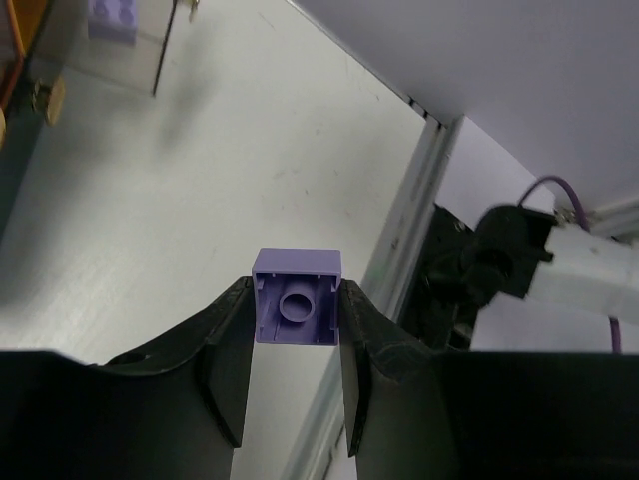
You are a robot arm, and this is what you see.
(1) Say how far the lilac brick at column 297, row 311 is from the spot at pixel column 162, row 82. Report lengths in cm.
Solution: approximately 34.9 centimeters
(2) Depth comparison between the lilac brick at column 297, row 311 and the spot at pixel column 121, row 289: which is farther?
Solution: the spot at pixel column 121, row 289
(3) Can you measure the spot at pixel column 486, row 240 to the spot at pixel column 269, row 116, in cm?
Solution: approximately 27.0 centimeters
(4) The spot at pixel column 257, row 320 is how far from the camera, in cm?
Solution: approximately 14.0 centimeters
(5) So how far is the spot at pixel column 430, row 320 from the spot at pixel column 121, row 289, in cm?
Solution: approximately 33.5 centimeters
